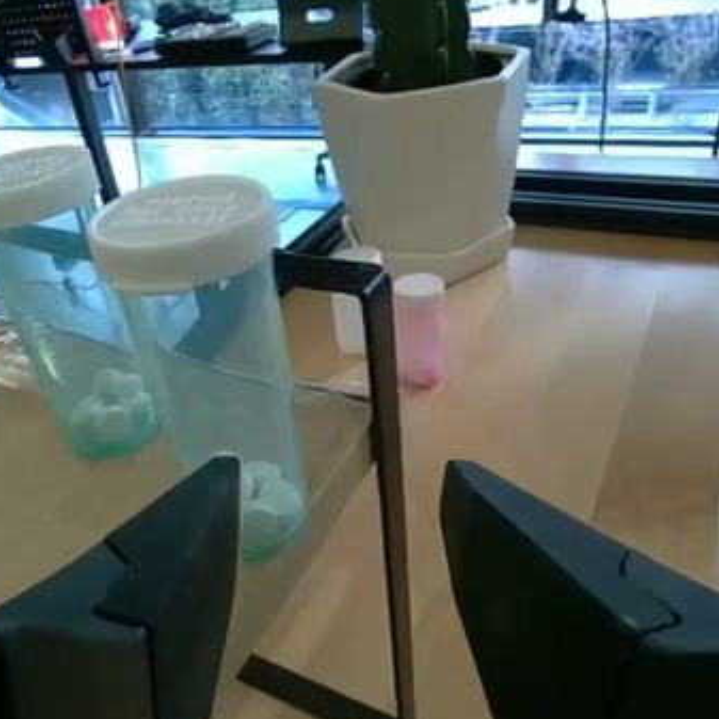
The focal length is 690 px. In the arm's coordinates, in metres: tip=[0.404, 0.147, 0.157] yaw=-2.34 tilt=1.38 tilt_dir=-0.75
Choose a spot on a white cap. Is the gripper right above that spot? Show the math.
White cap: pixel (184, 231)
Spot straight below the gripper: below the picture
Gap right in the picture ≈ -0.020 m
Gap up in the picture ≈ 0.009 m
Picture right, in the arm's axes = (cos(yaw), sin(yaw)) = (cos(-2.34), sin(-2.34)) = (-0.696, -0.718)
Picture up, in the arm's axes = (-sin(yaw), cos(yaw)) = (0.718, -0.696)
Move = gap right × picture right + gap up × picture up = -0.020 × (-0.696, -0.718) + 0.009 × (0.718, -0.696) = (0.020, 0.008) m
Target = tip + move = (0.404, 0.147) + (0.020, 0.008) = (0.424, 0.155) m
Distance to move = √(0.020² + 0.008²) = 0.022 m
Lined up (within 0.02 m)? 0.022 ≥ 0.02, so no
